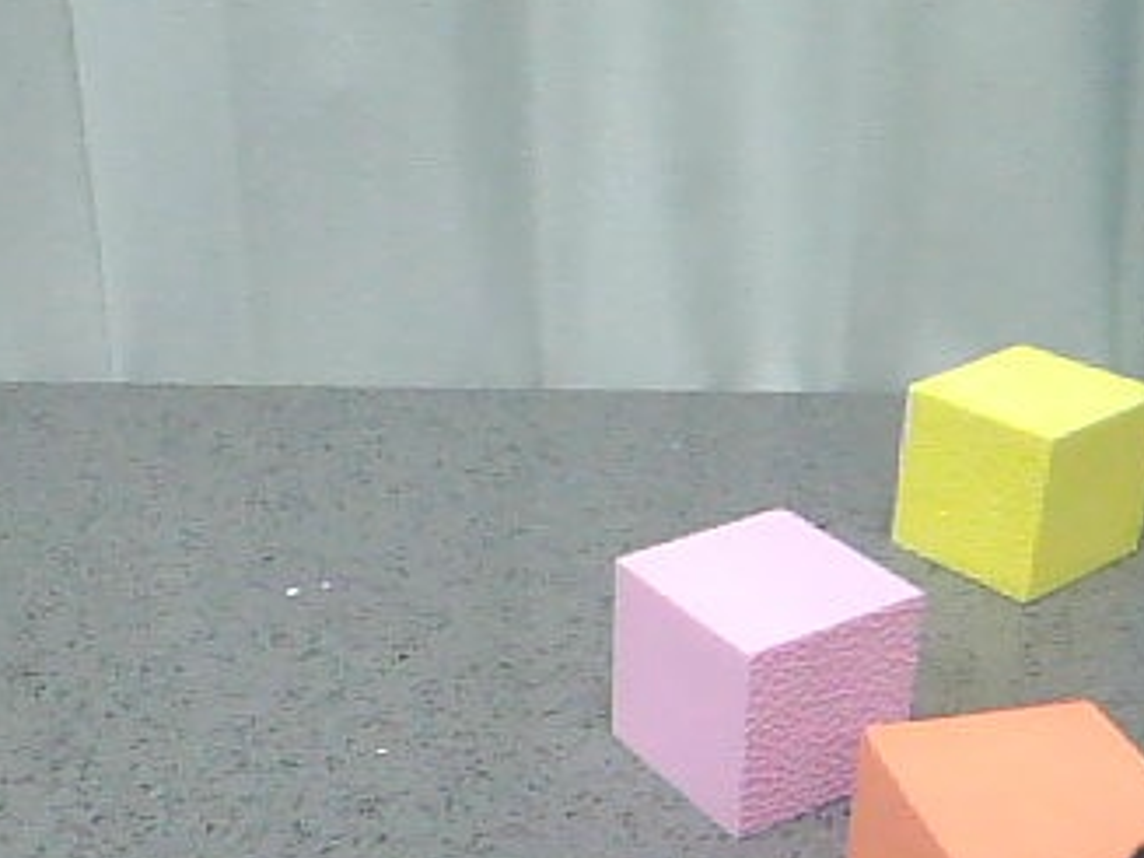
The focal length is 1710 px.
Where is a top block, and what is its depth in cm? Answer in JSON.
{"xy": [1026, 450], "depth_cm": 55.1}
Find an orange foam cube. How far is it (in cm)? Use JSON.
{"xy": [995, 817], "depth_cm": 37.2}
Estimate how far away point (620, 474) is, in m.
0.666
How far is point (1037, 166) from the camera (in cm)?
68.5
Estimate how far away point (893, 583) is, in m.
0.462
